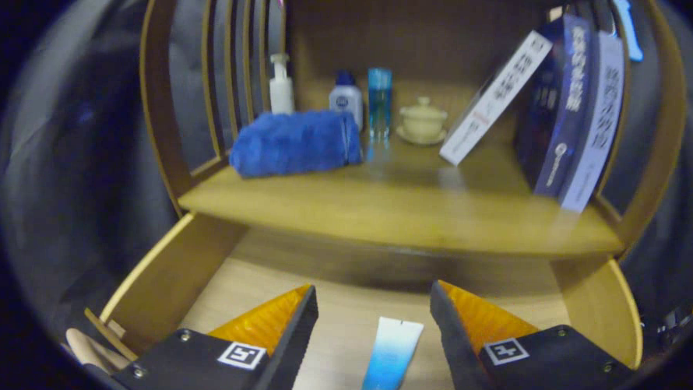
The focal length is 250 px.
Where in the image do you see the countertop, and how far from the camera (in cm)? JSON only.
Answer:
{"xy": [409, 208], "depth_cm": 24.8}

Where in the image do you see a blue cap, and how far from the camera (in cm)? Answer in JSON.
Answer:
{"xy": [345, 78], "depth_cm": 41.0}

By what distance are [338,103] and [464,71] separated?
0.248m

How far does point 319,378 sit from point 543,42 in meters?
0.506

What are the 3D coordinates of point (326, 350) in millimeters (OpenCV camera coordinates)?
(-27, 188, 221)

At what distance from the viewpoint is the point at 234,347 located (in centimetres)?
6.9

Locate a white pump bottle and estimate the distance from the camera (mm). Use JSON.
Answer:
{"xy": [280, 86], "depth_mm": 411}

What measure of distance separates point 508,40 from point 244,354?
572 millimetres

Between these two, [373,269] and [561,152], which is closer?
[561,152]

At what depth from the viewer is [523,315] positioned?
8.30 inches

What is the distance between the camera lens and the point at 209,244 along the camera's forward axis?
1.008 ft

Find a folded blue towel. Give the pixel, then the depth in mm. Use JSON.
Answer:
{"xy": [296, 142], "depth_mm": 297}

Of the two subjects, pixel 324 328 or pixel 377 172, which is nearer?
pixel 324 328

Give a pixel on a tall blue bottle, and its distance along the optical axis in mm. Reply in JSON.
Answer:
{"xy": [379, 101], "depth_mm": 393}

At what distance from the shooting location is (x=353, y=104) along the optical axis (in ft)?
1.404

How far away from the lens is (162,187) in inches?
21.59

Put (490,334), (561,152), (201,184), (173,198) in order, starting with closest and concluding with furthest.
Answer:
(490,334) < (561,152) < (173,198) < (201,184)

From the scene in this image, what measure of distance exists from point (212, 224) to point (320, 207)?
169mm

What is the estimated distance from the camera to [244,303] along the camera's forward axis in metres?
0.277

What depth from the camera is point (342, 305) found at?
0.270 metres

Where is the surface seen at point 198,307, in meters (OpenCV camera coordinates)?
(-0.202, 0.168, 0.265)

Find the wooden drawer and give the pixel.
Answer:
(167, 282)

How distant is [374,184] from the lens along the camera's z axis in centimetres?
29.4
